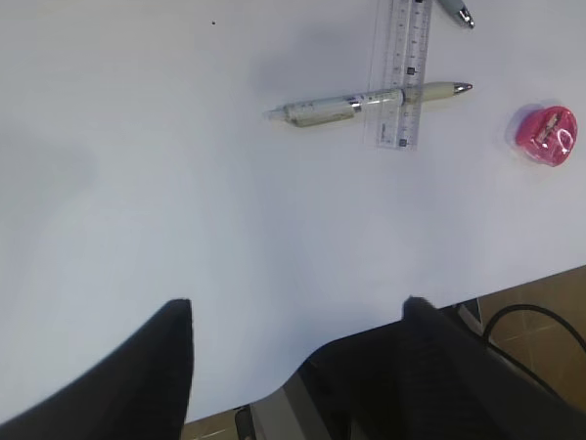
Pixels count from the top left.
**Question:** Does the pink sharpener located at (547,134) fall at a range of less than 20 inches from the camera?
**Answer:** yes

**Question:** If I'm looking through this camera, how far away is the pen located at (366,102)?
**Answer:** approximately 13.2 inches

**Question:** Report the depth value at the ruler located at (405,66).
**Answer:** approximately 13.4 inches

**Question:** What's the z-distance of the point at (267,203) from the camera?
**Answer:** approximately 13.0 inches

**Question:** In this picture, how far from the camera is the point at (465,54)?
**Answer:** approximately 13.8 inches

